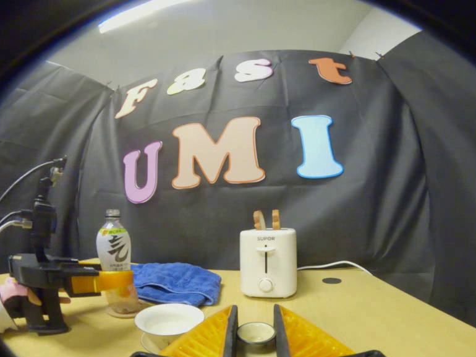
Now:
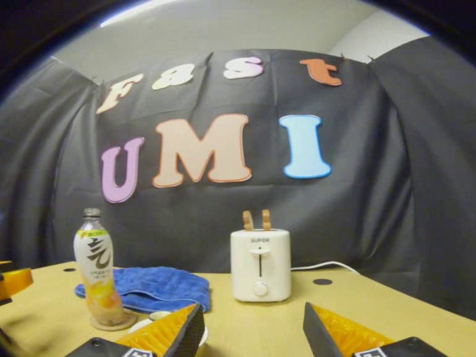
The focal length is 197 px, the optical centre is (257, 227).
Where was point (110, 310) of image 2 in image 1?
[126, 300]
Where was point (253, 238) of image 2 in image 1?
[260, 236]
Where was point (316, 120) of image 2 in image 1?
[328, 120]
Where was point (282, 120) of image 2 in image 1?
[293, 121]
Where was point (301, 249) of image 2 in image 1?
[314, 248]
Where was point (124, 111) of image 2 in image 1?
[142, 115]
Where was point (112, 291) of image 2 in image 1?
[128, 282]
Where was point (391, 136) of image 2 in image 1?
[404, 134]
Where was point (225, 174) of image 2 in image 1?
[240, 176]
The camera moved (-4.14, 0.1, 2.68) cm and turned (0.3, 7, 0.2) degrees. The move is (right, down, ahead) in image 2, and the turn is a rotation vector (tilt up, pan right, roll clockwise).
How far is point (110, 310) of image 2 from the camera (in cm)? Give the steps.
In image 1: (126, 300)
Lens distortion: too large to triangulate
Depth ≈ 24.5 cm
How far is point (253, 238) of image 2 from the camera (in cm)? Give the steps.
In image 1: (260, 236)
Lens distortion: small
Without the rotation = (260, 236) rotated by (-0.3, -7, -0.2) degrees = (236, 237)
Shift in x = 236 - 253 = -17 px
Pixels from centre = 236 - 257 = -21 px
Depth = (focal length * move right - pixels from centre * move ahead) / shift = (197 * (-4.14) - (-21) * 2.68) / (-17) = (-815.58 - (-56.28)) / (-17) = -759.3 / (-17) = 44.7 cm
